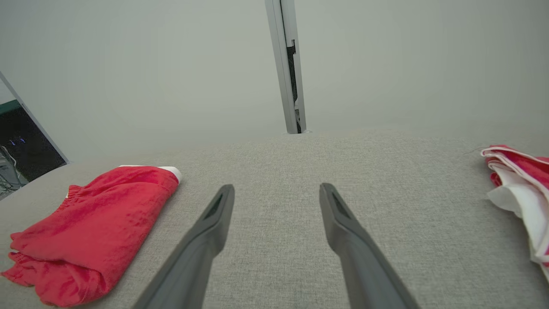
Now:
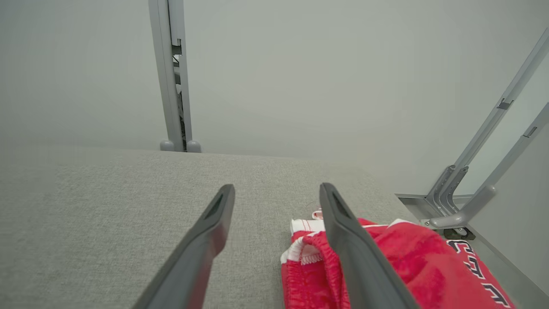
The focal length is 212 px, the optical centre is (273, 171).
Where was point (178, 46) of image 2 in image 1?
[292, 46]
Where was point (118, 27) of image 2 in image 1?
[247, 45]
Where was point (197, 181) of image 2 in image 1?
[343, 146]
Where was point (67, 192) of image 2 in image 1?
[255, 161]
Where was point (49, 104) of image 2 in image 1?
[203, 118]
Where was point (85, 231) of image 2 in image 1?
[281, 181]
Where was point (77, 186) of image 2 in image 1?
[259, 157]
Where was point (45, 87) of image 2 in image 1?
[200, 105]
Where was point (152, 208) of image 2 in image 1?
[319, 165]
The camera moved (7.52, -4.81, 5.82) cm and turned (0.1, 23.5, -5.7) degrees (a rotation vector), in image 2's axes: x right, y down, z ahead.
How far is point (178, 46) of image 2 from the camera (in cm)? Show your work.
Same point in image 1: (292, 46)
Lens distortion: small
Without the rotation = (292, 46) rotated by (-0.1, -23.5, 5.7) degrees = (216, 40)
Shift in x = 216 − 178 = 38 px
Pixels from centre = 216 − 273 = -57 px
Depth = (focal length × move right − pixels from centre × move ahead) / shift = (212 × 7.52 − (-57) × 5.82) / 38 = (1594.24 − (-331.74)) / 38 = 1925.98 / 38 = 50.7 cm
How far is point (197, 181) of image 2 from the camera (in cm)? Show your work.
Same point in image 1: (343, 146)
Lens distortion: small
Without the rotation = (343, 146) rotated by (-0.1, -23.5, 5.7) degrees = (256, 150)
Shift in x = 256 − 197 = 59 px
Pixels from centre = 256 − 273 = -17 px
Depth = (focal length × move right − pixels from centre × move ahead) / shift = (212 × 7.52 − (-17) × 5.82) / 59 = (1594.24 − (-98.94)) / 59 = 1693.18 / 59 = 28.7 cm
